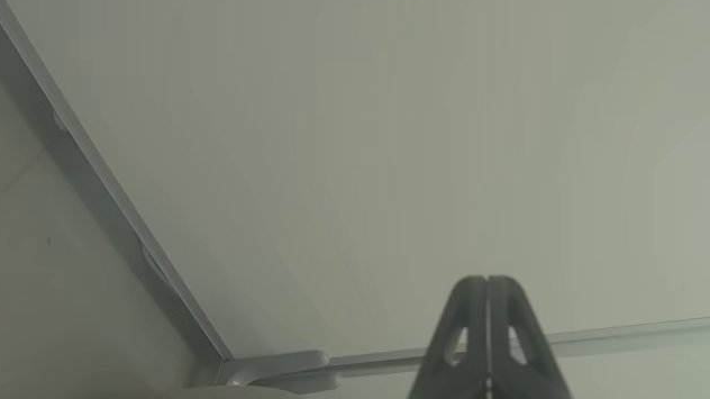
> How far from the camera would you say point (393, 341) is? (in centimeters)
86.7cm
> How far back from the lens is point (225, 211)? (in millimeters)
813mm
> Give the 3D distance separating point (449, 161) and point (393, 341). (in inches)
13.0in
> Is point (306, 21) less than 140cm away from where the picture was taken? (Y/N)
Y
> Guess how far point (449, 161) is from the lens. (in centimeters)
68.3cm
